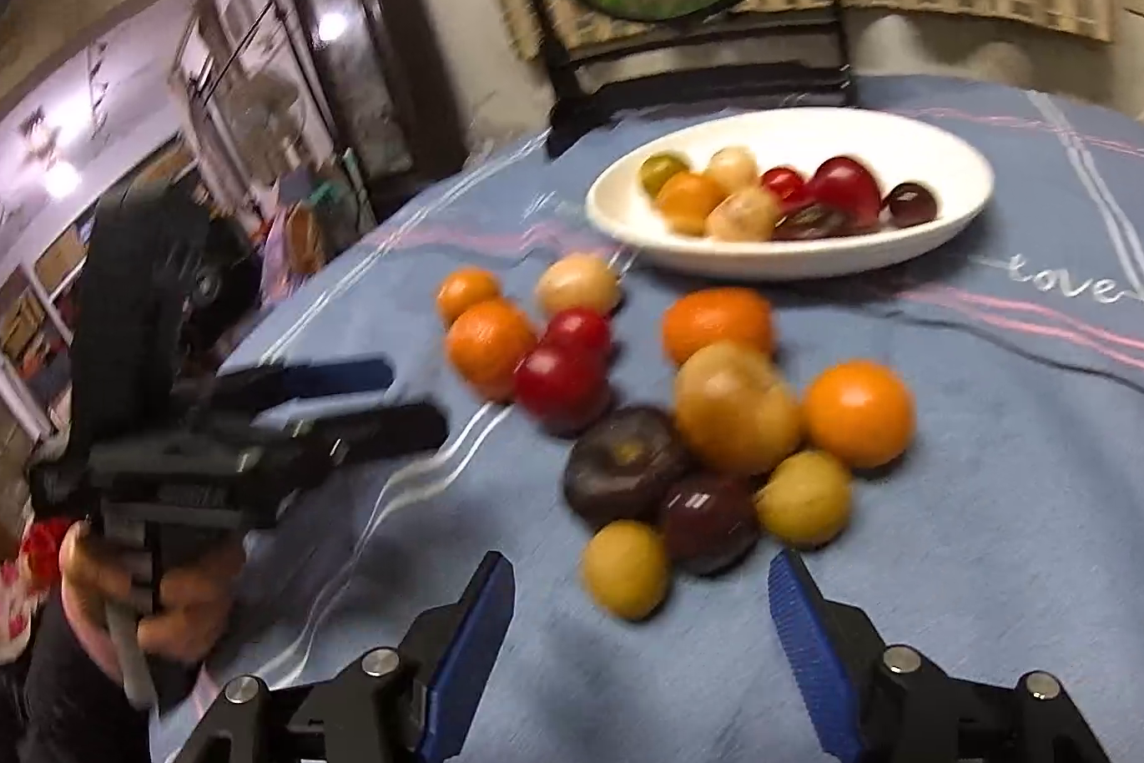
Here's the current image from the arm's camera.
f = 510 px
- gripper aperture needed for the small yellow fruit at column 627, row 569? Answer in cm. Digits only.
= 2.7
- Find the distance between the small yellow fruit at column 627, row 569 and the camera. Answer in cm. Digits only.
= 13.8
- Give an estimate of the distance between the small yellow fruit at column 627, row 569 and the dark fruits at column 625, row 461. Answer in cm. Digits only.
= 3.9
